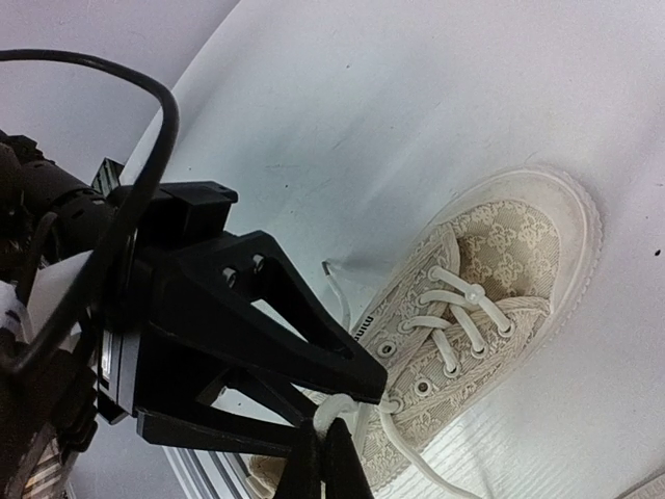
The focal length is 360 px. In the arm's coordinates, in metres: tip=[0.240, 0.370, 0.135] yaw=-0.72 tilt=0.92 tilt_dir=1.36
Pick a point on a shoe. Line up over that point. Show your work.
Shoe: pixel (493, 278)
Where the gripper would land: (332, 429)
Offset right in the image ≈ 0.038 m
Offset up in the image ≈ 0.058 m
Image right, in the arm's axes = (cos(yaw), sin(yaw)) = (cos(-0.72), sin(-0.72)) = (0.752, -0.659)
Image up, in the arm's axes = (-sin(yaw), cos(yaw)) = (0.659, 0.752)
Move = offset right × image right + offset up × image up = 0.038 × (0.752, -0.659) + 0.058 × (0.659, 0.752) = (0.067, 0.019) m
Goal = tip + move = (0.240, 0.370) + (0.067, 0.019) = (0.307, 0.389) m
Distance to move = √(0.067² + 0.019²) = 0.070 m
Already lined up (within 0.02 m)? 0.070 ≥ 0.02, so no
